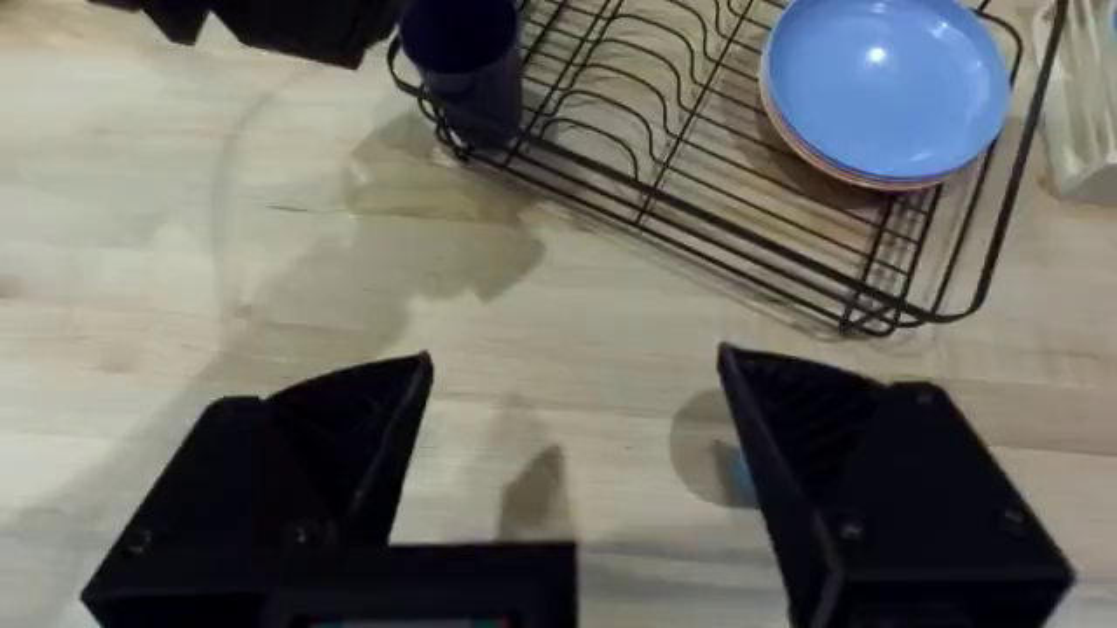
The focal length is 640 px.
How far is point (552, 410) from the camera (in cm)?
43.5
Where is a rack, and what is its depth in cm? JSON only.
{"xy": [646, 140], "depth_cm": 50.9}
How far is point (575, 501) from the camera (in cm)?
41.5
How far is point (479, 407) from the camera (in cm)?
43.6
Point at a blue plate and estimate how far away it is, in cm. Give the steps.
Pixel: (890, 93)
Opposite edges: (768, 89), (1009, 89)
Apparent span = 1009 - 768 = 241 px
True span: about 17.6 cm
Distance = focal length * true span / apparent span = 640 * 17.6 / 241 = 46.7 cm
